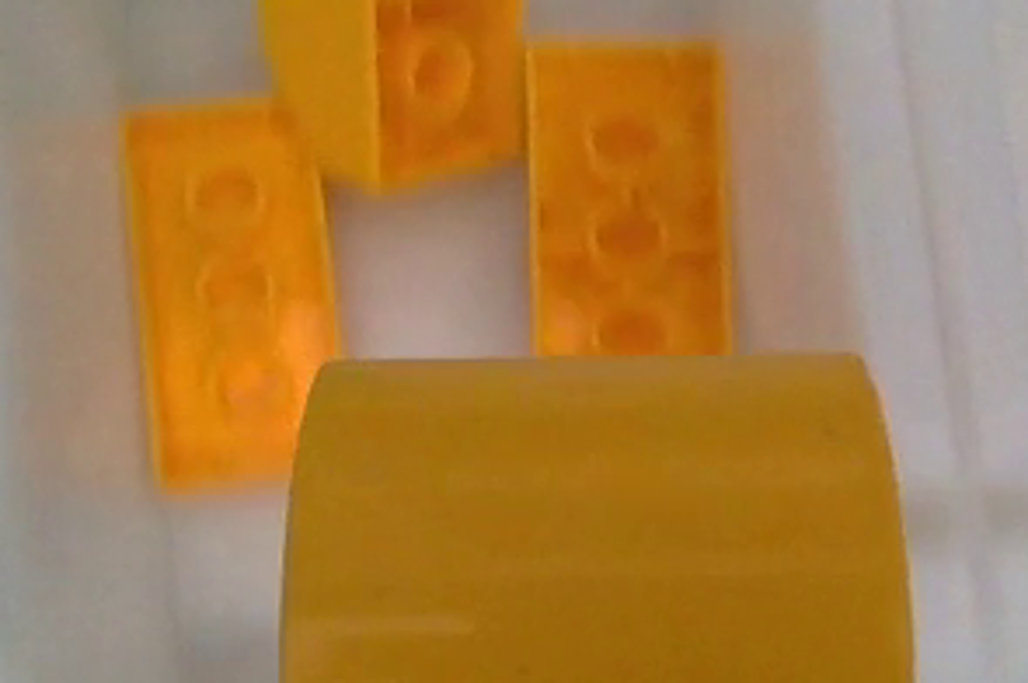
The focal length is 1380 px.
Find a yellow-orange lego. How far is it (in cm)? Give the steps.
Location: (628, 116)
Edges: (533, 201), (725, 195)
Size in pixels = √((725 - 533)² + (201 - 195)²) = 192 px
Actual size ≈ 3.1 cm
Distance from the camera = focal length × actual size / size in pixels = 1380 × 3.1 / 192 = 22.3 cm
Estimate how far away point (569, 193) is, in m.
0.219
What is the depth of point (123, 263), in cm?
21.7
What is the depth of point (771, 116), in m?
0.192
